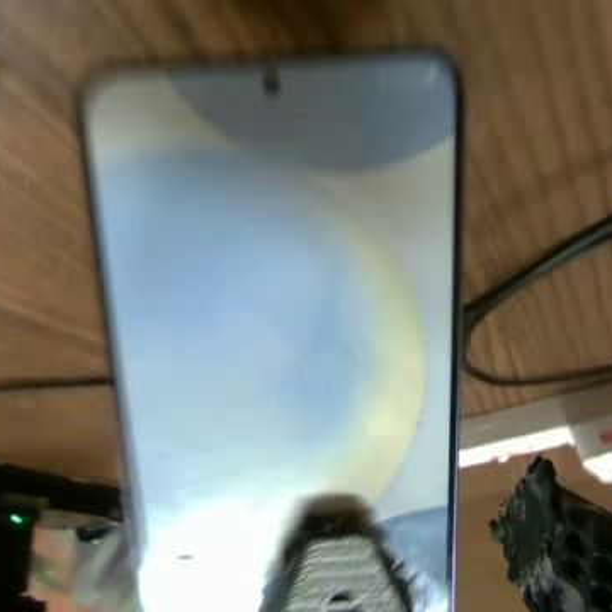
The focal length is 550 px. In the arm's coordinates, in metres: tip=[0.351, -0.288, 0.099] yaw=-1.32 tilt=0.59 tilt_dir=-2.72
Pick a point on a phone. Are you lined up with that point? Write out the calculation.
Phone: pixel (274, 169)
Going straight down, the gripper lands at: (234, 343)
Error right in the picture ≈ 0.010 m
Error up in the picture ≈ 0.023 m
Picture right, in the arm's axes = (cos(yaw), sin(yaw)) = (cos(-1.32), sin(-1.32)) = (0.248, -0.969)
Picture up, in the arm's axes = (-sin(yaw), cos(yaw)) = (0.969, 0.248)
Move = error right × picture right + error up × picture up = 0.010 × (0.248, -0.969) + 0.023 × (0.969, 0.248) = (0.025, -0.004) m
Goal = tip + move = (0.351, -0.288) + (0.025, -0.004) = (0.376, -0.292) m
Distance to move = √(0.025² + (-0.004)²) = 0.025 m
Lined up (within 0.02 m)? 0.025 ≥ 0.02, so no
